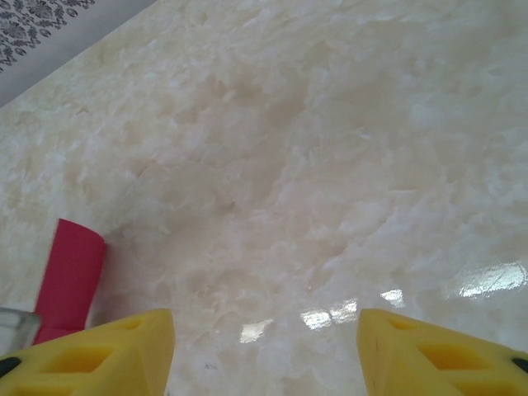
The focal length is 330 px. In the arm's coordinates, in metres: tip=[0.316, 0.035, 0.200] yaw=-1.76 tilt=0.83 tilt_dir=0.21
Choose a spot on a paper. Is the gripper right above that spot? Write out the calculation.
Paper: at (70, 272)
Spot straight below the gripper: (357, 308)
Offset right in the picture ~ -0.260 m
Offset up in the picture ~ 0.034 m
Picture right, in the arm's axes = (cos(yaw), sin(yaw)) = (cos(-1.76), sin(-1.76)) = (-0.188, -0.982)
Picture up, in the arm's axes = (-sin(yaw), cos(yaw)) = (0.982, -0.188)
Move = offset right * picture right + offset up * picture up = -0.260 * (-0.188, -0.982) + 0.034 * (0.982, -0.188) = (0.082, 0.249) m
Target = tip + move = (0.316, 0.035) + (0.082, 0.249) = (0.398, 0.284) m
Length of the move = sqrt(0.082**2 + 0.249**2) = 0.262 m
Lined up (within 0.02 m)? 0.262 >= 0.02, so no
